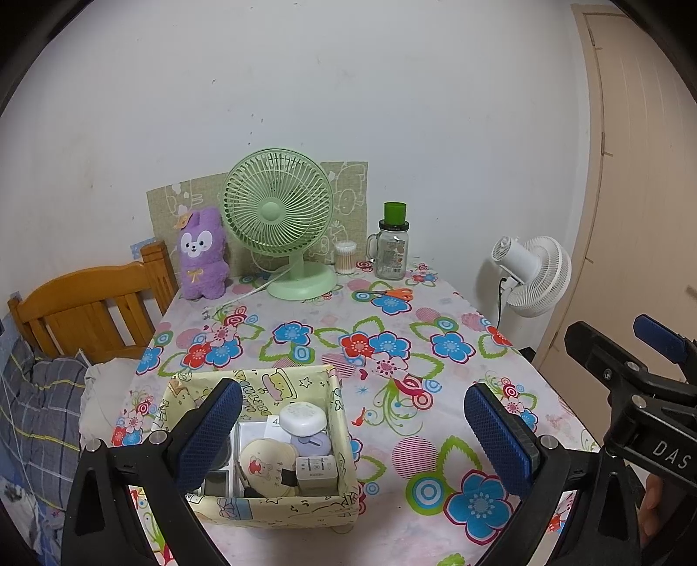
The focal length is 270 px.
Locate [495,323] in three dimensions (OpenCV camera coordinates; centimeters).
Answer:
(65.1, 8.5, 108.0)

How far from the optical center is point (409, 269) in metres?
0.718

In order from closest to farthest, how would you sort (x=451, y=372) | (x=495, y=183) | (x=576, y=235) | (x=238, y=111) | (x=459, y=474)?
(x=459, y=474) → (x=451, y=372) → (x=238, y=111) → (x=495, y=183) → (x=576, y=235)

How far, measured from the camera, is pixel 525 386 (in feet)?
1.159

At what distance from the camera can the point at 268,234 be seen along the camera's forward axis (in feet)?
1.536

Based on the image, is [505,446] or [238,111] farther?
[238,111]

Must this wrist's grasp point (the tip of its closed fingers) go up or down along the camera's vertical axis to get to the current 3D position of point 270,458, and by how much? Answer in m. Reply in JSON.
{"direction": "down", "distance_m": 0.126}

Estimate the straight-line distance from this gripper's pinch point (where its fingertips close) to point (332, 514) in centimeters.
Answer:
14.4

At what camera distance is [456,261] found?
0.861 metres

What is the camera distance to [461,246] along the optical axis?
83.2 centimetres

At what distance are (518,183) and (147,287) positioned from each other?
123.4cm

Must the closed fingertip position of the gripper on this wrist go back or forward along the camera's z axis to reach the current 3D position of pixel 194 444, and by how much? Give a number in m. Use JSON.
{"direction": "back", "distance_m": 0.066}

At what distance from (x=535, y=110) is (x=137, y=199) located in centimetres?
130.2

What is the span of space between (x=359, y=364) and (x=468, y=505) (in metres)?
0.268

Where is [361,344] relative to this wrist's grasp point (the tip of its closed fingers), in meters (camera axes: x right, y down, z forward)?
(0.019, 0.034, 0.328)

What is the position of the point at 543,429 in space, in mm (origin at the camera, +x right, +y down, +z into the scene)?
(276, 180, 280)

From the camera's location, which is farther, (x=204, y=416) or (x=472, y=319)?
(x=472, y=319)

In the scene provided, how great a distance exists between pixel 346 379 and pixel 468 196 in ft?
2.244

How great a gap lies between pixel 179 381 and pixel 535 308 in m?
0.895

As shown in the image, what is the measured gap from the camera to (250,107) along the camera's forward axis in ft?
1.576

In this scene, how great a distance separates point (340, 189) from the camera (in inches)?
25.75

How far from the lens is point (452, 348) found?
0.445 m

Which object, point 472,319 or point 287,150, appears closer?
point 287,150

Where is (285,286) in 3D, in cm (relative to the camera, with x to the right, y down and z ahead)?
(-14.9, -4.0, 59.9)

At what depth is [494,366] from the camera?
0.398m

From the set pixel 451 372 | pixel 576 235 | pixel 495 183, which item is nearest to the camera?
pixel 451 372

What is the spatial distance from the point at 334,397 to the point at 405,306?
351mm
